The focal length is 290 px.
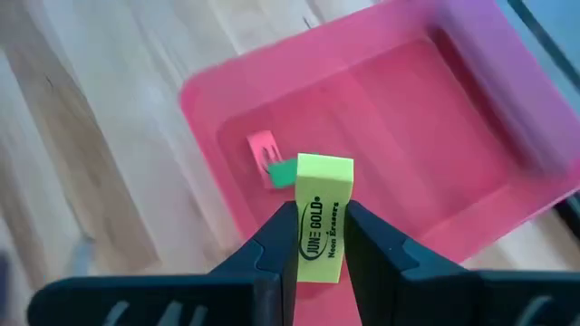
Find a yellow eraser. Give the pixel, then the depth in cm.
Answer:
(323, 217), 10.3 cm

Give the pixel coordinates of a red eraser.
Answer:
[261, 147]

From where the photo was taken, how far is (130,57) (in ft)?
0.880

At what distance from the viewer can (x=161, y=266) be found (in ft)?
0.745

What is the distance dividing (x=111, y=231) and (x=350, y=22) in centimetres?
25.8

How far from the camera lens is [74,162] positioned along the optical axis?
240 millimetres

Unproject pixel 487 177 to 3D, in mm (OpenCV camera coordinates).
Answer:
(178, 13, 271)

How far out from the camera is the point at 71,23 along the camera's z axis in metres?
0.271

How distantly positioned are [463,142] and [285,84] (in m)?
0.177

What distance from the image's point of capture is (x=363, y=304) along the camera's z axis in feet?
0.270

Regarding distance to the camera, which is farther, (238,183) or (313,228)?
(238,183)

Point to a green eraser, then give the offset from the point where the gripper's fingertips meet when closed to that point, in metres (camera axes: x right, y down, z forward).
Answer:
[283, 172], offset (-0.020, -0.012, 0.130)

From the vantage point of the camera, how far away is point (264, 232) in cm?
7.9

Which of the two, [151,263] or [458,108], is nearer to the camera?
[151,263]

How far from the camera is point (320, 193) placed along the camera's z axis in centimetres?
10.1

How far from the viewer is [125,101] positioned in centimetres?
25.7

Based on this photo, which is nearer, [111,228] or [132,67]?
[111,228]

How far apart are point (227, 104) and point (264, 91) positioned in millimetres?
35

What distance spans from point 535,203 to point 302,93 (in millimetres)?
233

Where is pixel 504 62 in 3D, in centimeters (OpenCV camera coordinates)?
(18.0, -8.8, 25.2)
